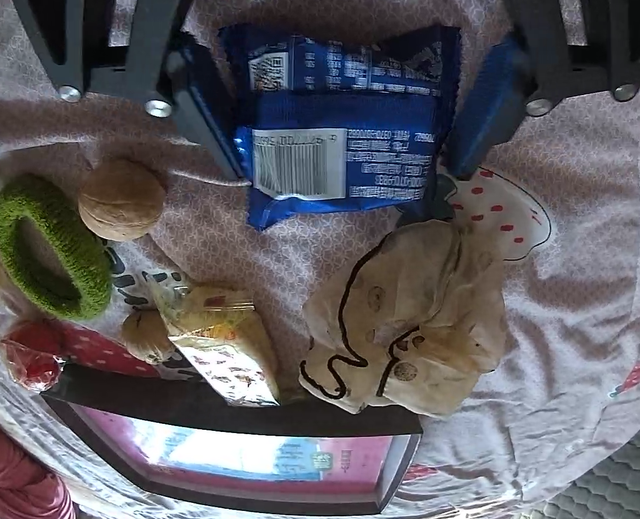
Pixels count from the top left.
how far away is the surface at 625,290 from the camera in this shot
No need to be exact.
The surface at 625,290 appears at a camera distance of 14 cm.

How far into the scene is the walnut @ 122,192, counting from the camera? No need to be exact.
The distance between the lens and the walnut @ 122,192 is 10 cm.

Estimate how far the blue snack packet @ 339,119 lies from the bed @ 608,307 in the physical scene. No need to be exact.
As the crow flies, the bed @ 608,307 to the blue snack packet @ 339,119 is 19 cm.

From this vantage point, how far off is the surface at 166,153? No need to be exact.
The image puts the surface at 166,153 at a depth of 11 cm.

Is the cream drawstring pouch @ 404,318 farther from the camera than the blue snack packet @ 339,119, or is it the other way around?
Given the cream drawstring pouch @ 404,318 and the blue snack packet @ 339,119, the farther one from the lens is the cream drawstring pouch.

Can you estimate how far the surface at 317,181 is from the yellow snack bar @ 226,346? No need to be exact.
distance from the yellow snack bar @ 226,346 to the surface at 317,181 is roughly 9 cm

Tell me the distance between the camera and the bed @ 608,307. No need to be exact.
From the lens, the bed @ 608,307 is about 15 cm away.

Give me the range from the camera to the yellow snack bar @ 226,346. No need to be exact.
In this image, the depth of the yellow snack bar @ 226,346 is roughly 14 cm.

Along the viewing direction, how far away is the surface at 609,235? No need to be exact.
Along the camera's viewing axis, the surface at 609,235 is 12 cm out.

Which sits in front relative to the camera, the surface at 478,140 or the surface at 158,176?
Between the surface at 158,176 and the surface at 478,140, the nearer to the camera turns out to be the surface at 478,140.

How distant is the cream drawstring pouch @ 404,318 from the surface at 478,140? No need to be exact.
The 3D distance between the surface at 478,140 and the cream drawstring pouch @ 404,318 comes to 7 cm.

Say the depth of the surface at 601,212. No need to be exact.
Seen from the camera, the surface at 601,212 lies at a depth of 11 cm.

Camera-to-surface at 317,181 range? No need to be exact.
The depth of the surface at 317,181 is 10 cm.

